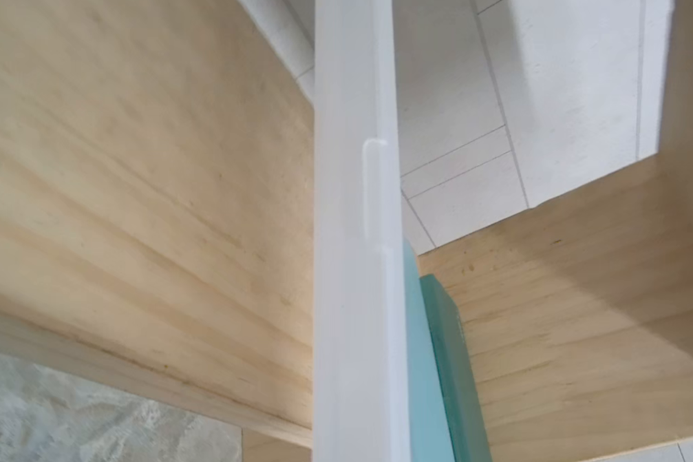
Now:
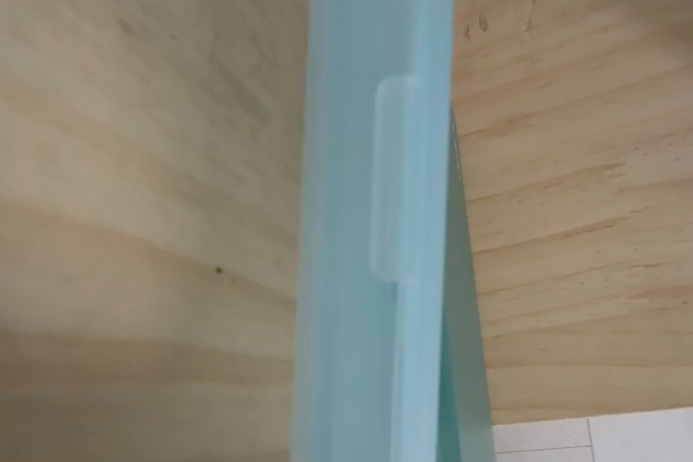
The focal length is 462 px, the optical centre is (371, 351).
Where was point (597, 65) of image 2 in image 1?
[531, 286]
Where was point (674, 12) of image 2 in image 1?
[564, 262]
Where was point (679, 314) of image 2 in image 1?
[588, 408]
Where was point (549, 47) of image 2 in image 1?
[506, 277]
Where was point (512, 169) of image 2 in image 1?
[494, 337]
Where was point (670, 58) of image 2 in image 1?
[565, 282]
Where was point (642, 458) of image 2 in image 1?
out of view
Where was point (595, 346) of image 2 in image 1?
[548, 429]
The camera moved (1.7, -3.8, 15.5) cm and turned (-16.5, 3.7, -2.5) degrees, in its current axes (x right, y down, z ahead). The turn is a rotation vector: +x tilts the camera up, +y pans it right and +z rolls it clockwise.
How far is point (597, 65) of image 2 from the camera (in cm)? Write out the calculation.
Same point in image 1: (531, 286)
Lens distortion: small, but non-square pixels can throw off triangulation
Depth ≈ 18.1 cm
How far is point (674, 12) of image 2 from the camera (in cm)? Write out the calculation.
Same point in image 1: (564, 262)
Lens distortion: small, but non-square pixels can throw off triangulation
Depth ≈ 17.1 cm
